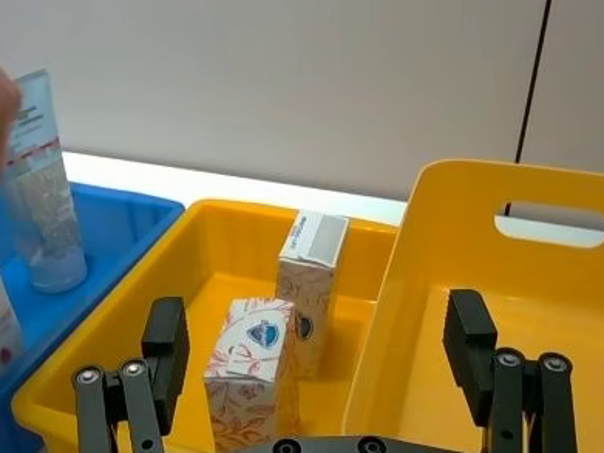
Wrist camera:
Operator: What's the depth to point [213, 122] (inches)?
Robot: 23.0 in
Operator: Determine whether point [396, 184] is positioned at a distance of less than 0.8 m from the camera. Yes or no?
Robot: yes
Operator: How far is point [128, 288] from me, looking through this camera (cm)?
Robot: 35.9 cm
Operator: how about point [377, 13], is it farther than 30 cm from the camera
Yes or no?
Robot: yes
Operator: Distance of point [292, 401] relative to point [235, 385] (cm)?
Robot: 6.0 cm
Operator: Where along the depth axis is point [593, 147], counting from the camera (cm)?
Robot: 47.7 cm
